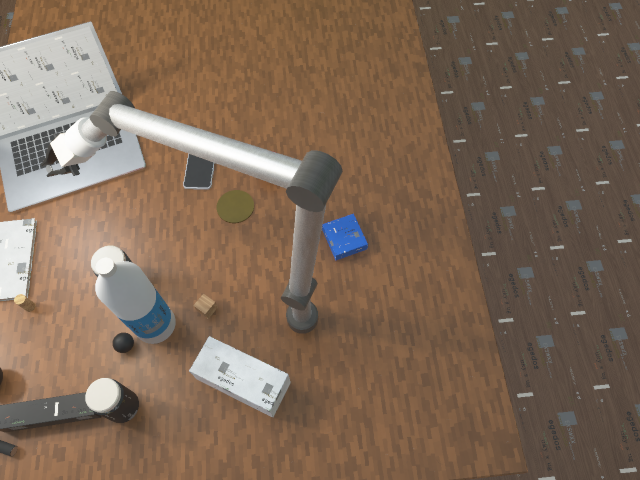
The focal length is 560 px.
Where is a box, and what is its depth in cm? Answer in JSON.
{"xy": [344, 237], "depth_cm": 128.2}
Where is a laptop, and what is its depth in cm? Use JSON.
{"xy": [51, 104], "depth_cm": 143.1}
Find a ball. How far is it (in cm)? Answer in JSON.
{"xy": [123, 342], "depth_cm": 116.4}
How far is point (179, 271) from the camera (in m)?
1.279
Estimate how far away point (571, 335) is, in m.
2.106
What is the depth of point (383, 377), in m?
1.166
